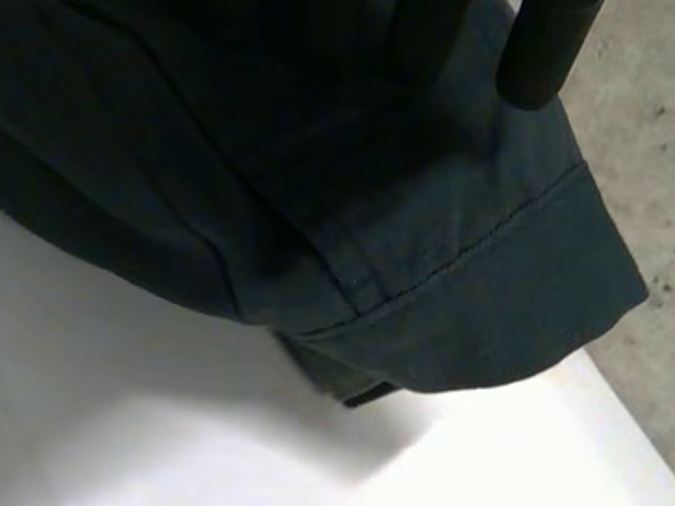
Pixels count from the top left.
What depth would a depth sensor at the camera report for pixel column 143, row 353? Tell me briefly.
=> Somewhere near 0.289 metres.
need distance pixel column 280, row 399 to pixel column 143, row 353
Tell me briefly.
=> I get 0.074 metres.
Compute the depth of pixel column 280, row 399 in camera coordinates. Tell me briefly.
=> Its depth is about 0.334 metres.
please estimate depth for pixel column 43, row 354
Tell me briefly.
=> Looks like 0.255 metres.
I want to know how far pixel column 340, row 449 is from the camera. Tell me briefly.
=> Maybe 0.344 metres.
